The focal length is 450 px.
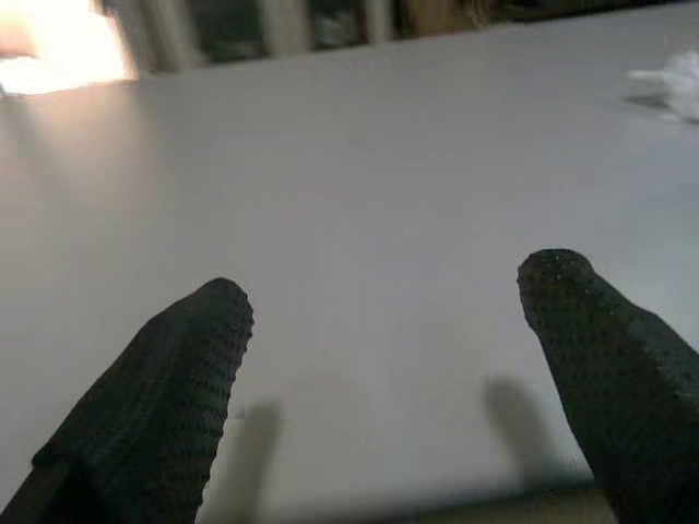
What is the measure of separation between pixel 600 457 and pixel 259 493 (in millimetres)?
101

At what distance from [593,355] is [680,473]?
0.021 metres

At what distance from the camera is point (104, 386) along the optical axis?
0.208 feet

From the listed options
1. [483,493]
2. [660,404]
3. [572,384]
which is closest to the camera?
[660,404]

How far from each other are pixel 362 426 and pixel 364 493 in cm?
2.1

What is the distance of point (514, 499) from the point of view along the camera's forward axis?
129mm

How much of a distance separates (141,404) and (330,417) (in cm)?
10.0

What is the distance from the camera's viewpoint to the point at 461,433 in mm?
143

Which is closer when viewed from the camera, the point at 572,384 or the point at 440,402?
the point at 572,384

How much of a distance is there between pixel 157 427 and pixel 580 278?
0.074m

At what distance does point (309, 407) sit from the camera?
6.12 inches

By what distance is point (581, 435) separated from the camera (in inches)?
3.10

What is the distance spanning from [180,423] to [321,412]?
9.3 cm

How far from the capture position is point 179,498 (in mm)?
65

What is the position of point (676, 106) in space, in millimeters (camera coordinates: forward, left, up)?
(334, -246, 118)

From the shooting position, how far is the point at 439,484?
0.437 ft

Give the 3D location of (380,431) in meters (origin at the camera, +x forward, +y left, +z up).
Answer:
(0.146, -0.009, -0.056)

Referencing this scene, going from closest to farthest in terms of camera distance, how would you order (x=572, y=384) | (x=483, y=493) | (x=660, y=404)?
(x=660, y=404), (x=572, y=384), (x=483, y=493)

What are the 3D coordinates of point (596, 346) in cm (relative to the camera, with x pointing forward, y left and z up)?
(7.6, -4.2, -1.4)

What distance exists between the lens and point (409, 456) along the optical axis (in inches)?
5.49

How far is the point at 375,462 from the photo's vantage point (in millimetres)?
139

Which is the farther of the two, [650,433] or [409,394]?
[409,394]

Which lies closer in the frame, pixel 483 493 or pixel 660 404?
pixel 660 404
